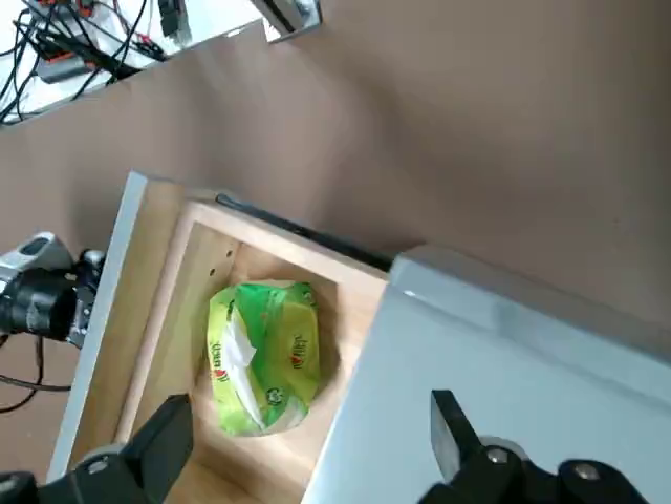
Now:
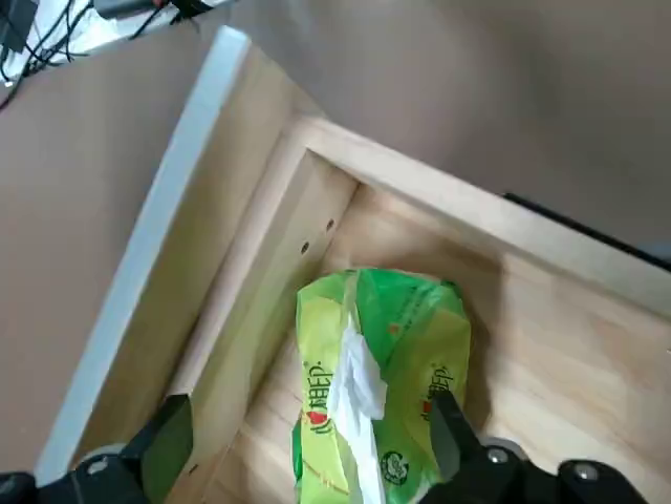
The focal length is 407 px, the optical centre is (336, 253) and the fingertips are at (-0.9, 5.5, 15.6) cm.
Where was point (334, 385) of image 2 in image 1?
[222, 353]
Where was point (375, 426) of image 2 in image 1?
[258, 374]
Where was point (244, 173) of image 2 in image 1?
[160, 237]
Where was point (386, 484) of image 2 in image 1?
[268, 406]
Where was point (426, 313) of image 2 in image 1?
[278, 306]
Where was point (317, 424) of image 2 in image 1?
[220, 376]
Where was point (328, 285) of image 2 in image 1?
[222, 296]
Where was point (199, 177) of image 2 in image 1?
[131, 252]
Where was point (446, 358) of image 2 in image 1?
[300, 330]
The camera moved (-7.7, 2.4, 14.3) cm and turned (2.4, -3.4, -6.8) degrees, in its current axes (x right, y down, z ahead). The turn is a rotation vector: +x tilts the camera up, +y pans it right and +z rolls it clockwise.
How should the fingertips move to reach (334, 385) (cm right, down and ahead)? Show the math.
Match in image 1: (222, 353)
Lens distortion: small
Without the rotation = (222, 353) rotated by (-2.4, 3.4, 6.8) degrees = (235, 357)
Shift in x = 235 − 334 = -99 px
Pixels from centre = 235 − 336 = -101 px
Depth = (focal length × move right − pixels from centre × move ahead) ÷ shift = (407 × (-7.7) − (-101) × 14.3) ÷ (-99) = (-3133.9 − (-1444.3)) ÷ (-99) = -1689.6 ÷ (-99) = 17.1 cm
Right of the camera = (x − centre x) × depth ÷ focal length = (334 − 336) × 17.1 ÷ 407 = -0.1 cm
Down from the camera = (y − centre y) × depth ÷ focal length = (385 − 253) × 17.1 ÷ 407 = 5.5 cm
Offset = (right, down, depth) − fingertips = (-0.1, 5.5, 17.1) − (-0.9, 5.5, 15.6) = (0.8, 0.0, 1.5) cm
Would the fingertips close on that exact spot? no
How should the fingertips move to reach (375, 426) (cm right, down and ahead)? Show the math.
Match in image 1: (258, 374)
Lens distortion: small
Without the rotation = (258, 374) rotated by (-2.4, 3.4, 6.8) degrees = (267, 383)
Shift in x = 267 − 375 = -108 px
Pixels from centre = 267 − 336 = -69 px
Depth = (focal length × move right − pixels from centre × move ahead) ÷ shift = (407 × (-7.7) − (-69) × 14.3) ÷ (-108) = (-3133.9 − (-986.7)) ÷ (-108) = -2147.2 ÷ (-108) = 19.9 cm
Right of the camera = (x − centre x) × depth ÷ focal length = (375 − 336) × 19.9 ÷ 407 = 1.9 cm
Down from the camera = (y − centre y) × depth ÷ focal length = (426 − 253) × 19.9 ÷ 407 = 8.5 cm
Offset = (right, down, depth) − fingertips = (1.9, 8.5, 19.9) − (-0.9, 5.5, 15.6) = (2.8, 3.0, 4.3) cm
Would the fingertips close on that exact spot? no
